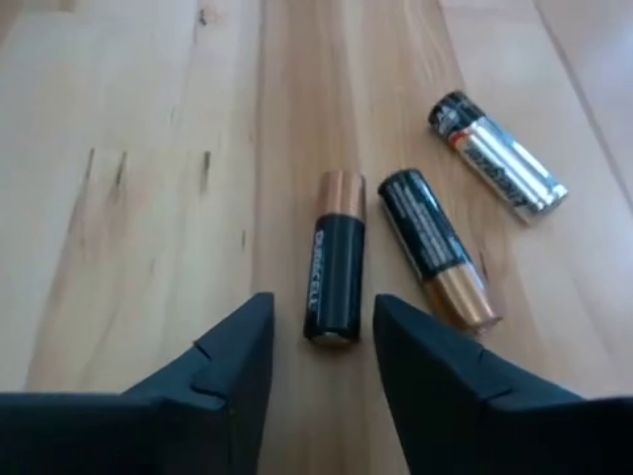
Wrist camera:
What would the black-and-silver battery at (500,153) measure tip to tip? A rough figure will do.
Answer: 5 cm
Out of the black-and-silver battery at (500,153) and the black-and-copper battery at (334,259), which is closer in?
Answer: The black-and-copper battery
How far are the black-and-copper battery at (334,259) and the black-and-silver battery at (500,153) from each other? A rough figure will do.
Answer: 7 cm
